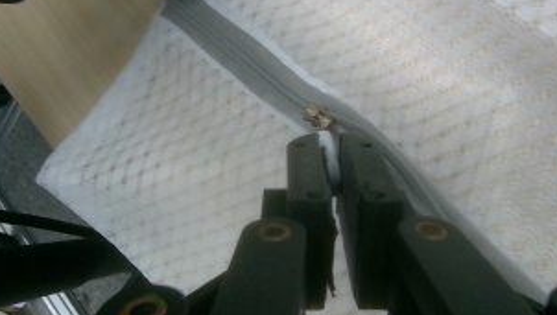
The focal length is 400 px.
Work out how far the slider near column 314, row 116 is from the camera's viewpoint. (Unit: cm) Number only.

12.6

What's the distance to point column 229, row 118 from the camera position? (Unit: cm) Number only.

14.7

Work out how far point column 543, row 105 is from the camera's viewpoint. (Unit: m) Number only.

0.108

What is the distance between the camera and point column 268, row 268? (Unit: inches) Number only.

2.4

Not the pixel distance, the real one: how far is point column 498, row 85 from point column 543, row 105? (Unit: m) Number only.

0.013

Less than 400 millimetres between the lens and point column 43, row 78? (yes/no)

Yes.

